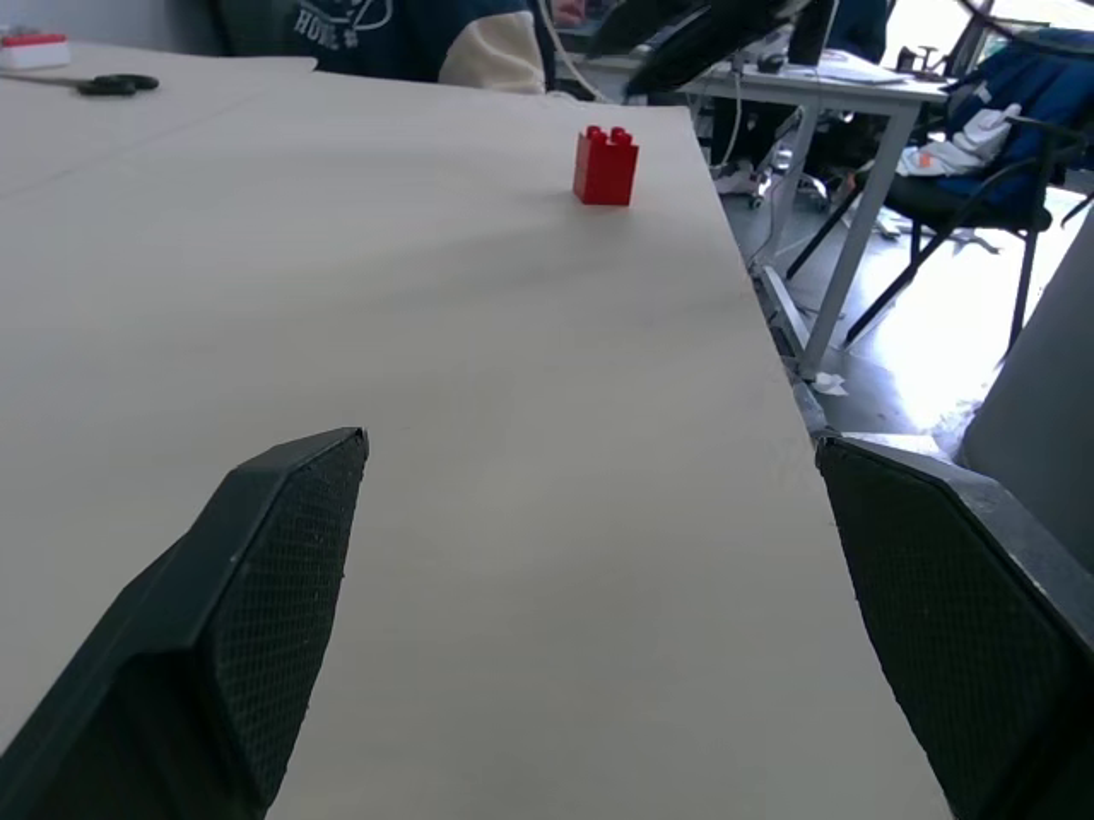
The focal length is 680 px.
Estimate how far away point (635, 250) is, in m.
0.37
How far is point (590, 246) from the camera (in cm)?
37.0
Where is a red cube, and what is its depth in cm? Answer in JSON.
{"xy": [605, 154], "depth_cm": 41.5}
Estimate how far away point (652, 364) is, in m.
0.27
